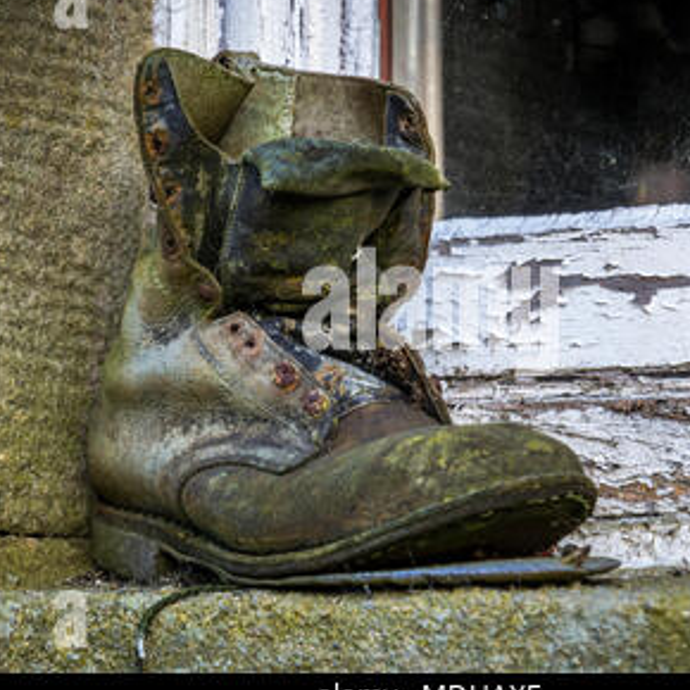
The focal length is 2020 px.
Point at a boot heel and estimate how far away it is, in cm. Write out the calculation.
Pixel: (127, 553)
Endpoints: (93, 534), (167, 572)
Span in pixels = √((167 − 93)² + (572 − 534)²) = 83 px
True span ≈ 4.5 cm
Depth = focal length × true span / span in pixels = 2020 × 4.5 / 83 = 109.5 cm
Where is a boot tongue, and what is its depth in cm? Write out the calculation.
Pixel: (339, 167)
Endpoints: (243, 158), (441, 174)
Span in pixels = √((441 − 243)² + (174 − 158)²) = 199 px
True span ≈ 10.2 cm
Depth = focal length × true span / span in pixels = 2020 × 10.2 / 199 = 103.5 cm
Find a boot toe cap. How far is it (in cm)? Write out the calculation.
Pixel: (403, 496)
Endpoints: (189, 510), (593, 486)
Span in pixels = √((593 − 189)² + (510 − 486)²) = 405 px
True span ≈ 19.1 cm
Depth = focal length × true span / span in pixels = 2020 × 19.1 / 405 = 95.3 cm
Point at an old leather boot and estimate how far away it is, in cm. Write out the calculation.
Pixel: (251, 379)
Endpoints: (203, 60), (355, 565)
Span in pixels = √((355 − 203)² + (565 − 60)²) = 527 px
True span ≈ 27.8 cm
Depth = focal length × true span / span in pixels = 2020 × 27.8 / 527 = 106.6 cm
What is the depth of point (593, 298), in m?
1.250
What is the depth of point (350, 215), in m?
1.081
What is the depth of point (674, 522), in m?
1.190
